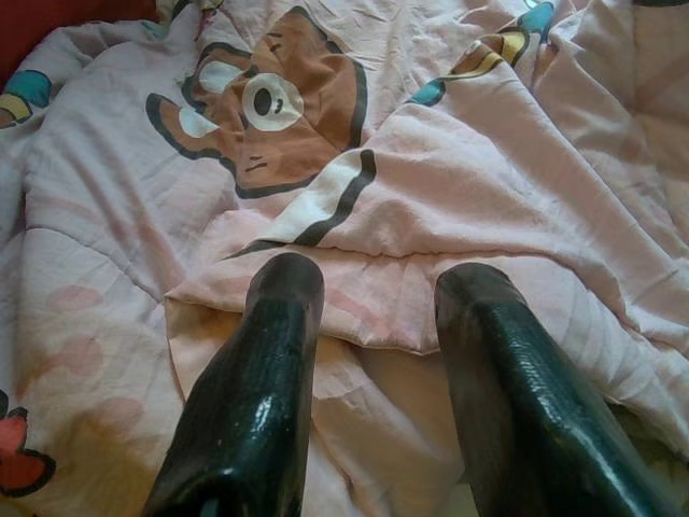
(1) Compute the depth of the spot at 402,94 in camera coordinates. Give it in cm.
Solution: I'd estimate 34 centimeters.
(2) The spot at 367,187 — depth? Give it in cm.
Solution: Its depth is about 26 centimeters.
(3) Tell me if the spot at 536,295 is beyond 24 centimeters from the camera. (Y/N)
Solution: N
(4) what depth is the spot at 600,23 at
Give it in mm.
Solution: 267 millimeters from the camera.
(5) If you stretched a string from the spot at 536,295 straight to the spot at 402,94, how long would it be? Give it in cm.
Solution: Somewhere around 22 centimeters.
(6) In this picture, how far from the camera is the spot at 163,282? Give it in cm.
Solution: Somewhere near 25 centimeters.
